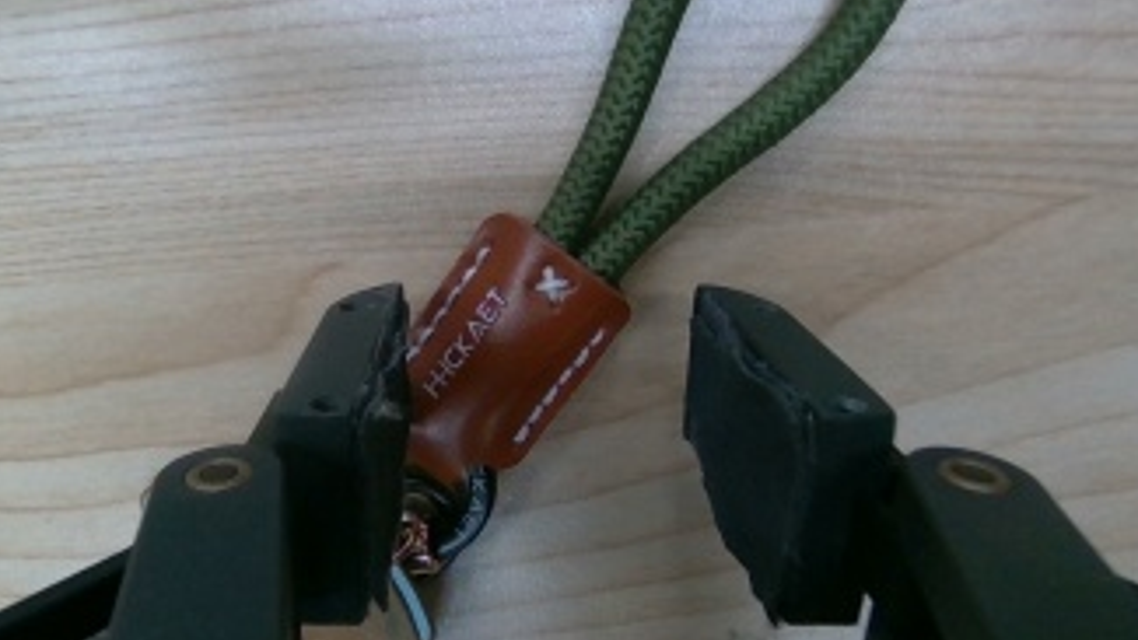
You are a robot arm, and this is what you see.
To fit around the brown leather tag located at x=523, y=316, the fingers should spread 2.5cm.
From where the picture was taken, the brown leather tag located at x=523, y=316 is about 10.6cm away.
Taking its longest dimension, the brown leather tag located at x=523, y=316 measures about 3.7cm.
